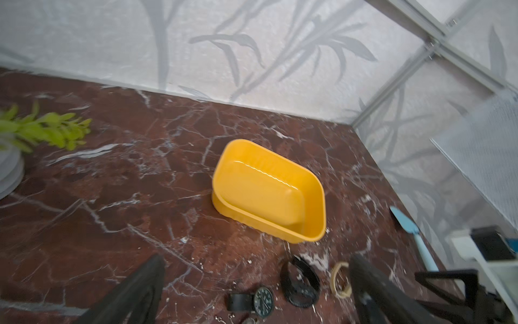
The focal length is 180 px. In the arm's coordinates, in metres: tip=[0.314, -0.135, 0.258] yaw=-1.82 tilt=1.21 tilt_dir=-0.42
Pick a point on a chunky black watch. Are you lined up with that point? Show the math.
Chunky black watch: pixel (301, 294)
Spot straight below the gripper: (190, 304)
Gap right in the picture ≈ 0.169 m
Gap up in the picture ≈ 0.014 m
Picture right, in the arm's axes = (cos(yaw), sin(yaw)) = (cos(-1.82), sin(-1.82)) = (-0.247, -0.969)
Picture up, in the arm's axes = (-sin(yaw), cos(yaw)) = (0.969, -0.247)
Move = gap right × picture right + gap up × picture up = 0.169 × (-0.247, -0.969) + 0.014 × (0.969, -0.247) = (-0.028, -0.167) m
New position = tip + move = (0.314, -0.135) + (-0.028, -0.167) = (0.286, -0.302) m
Distance to move = √((-0.028)² + (-0.167)²) = 0.169 m
Lined up (within 0.02 m)? 0.169 ≥ 0.02, so no
